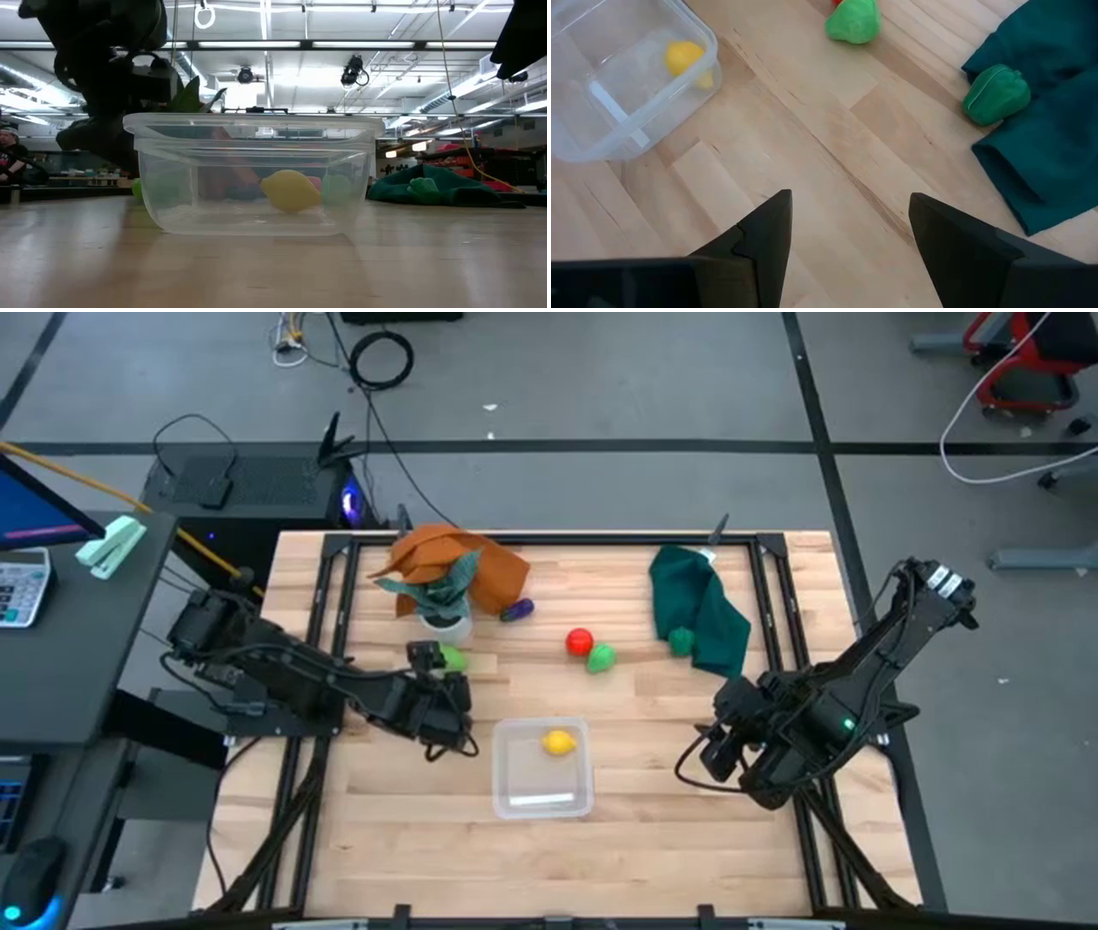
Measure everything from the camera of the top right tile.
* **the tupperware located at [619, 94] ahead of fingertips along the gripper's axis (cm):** 23
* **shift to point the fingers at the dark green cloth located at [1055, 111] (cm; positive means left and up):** [-20, +1]
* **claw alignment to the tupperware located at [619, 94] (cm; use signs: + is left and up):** [+25, +1]
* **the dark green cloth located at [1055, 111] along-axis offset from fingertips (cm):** 16
